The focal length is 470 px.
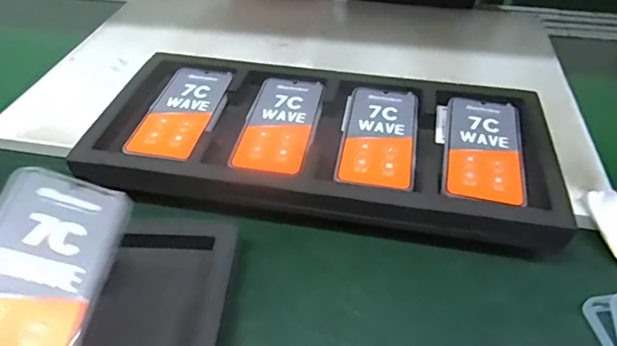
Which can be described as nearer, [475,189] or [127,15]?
[475,189]

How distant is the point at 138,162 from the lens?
46.7 cm

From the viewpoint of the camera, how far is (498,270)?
42.4 centimetres

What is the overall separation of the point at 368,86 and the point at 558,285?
0.972 ft

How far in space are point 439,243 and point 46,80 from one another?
0.541 m

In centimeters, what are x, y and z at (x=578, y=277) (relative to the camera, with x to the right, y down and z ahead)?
(24.7, 9.5, 43.2)

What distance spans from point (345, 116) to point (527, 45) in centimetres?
41.6

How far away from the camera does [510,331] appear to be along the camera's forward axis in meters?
0.391

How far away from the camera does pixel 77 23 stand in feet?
3.063

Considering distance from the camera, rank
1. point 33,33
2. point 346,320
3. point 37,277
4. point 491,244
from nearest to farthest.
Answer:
point 37,277 < point 346,320 < point 491,244 < point 33,33

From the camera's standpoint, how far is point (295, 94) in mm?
569

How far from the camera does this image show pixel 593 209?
18.06 inches

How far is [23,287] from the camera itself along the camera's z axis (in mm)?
304

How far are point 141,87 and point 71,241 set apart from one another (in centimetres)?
28.7

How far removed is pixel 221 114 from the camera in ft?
1.827

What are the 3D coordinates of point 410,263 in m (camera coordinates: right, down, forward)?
(0.093, 0.083, 0.431)

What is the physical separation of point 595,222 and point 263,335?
0.332 meters

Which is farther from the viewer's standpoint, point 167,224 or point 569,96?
point 569,96

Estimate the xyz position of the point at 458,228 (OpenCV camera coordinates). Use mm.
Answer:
(135, 50, 427)

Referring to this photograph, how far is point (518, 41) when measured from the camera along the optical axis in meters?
0.776

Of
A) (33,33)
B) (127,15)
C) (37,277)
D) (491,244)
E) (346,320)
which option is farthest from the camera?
(33,33)

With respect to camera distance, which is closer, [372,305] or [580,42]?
[372,305]

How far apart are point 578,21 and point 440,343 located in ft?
2.255
